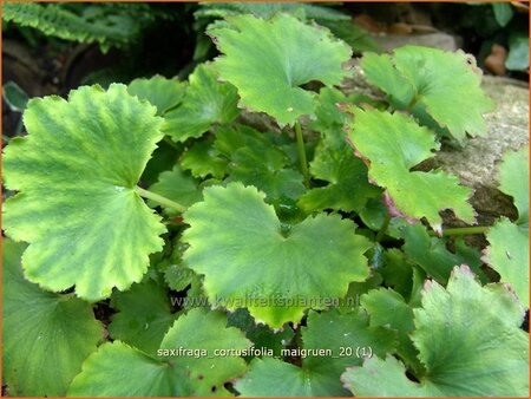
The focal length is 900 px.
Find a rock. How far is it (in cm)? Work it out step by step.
Location: (419, 40)
Endpoints: (374, 39), (461, 40)
Size in the image = √((461 - 374)² + (40 - 39)²) = 87 px
Real size ≈ 4.7 cm
Distance = focal length · real size / size in the image = 900 · 4.7 / 87 = 48.6 cm
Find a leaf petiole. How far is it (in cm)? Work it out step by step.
Location: (301, 152)
Endpoints: (296, 120), (307, 185)
Size in the image = √((307 - 296)² + (185 - 120)²) = 66 px
Real size ≈ 2.6 cm
Distance = focal length · real size / size in the image = 900 · 2.6 / 66 = 35.5 cm
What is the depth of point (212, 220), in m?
0.30
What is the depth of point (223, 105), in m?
0.37
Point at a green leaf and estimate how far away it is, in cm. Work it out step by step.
Location: (270, 256)
Endpoints: (185, 233), (362, 280)
Size in the image = √((362 - 185)² + (280 - 233)²) = 183 px
Real size ≈ 6.0 cm
Distance = focal length · real size / size in the image = 900 · 6.0 / 183 = 29.5 cm
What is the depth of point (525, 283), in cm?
30.6
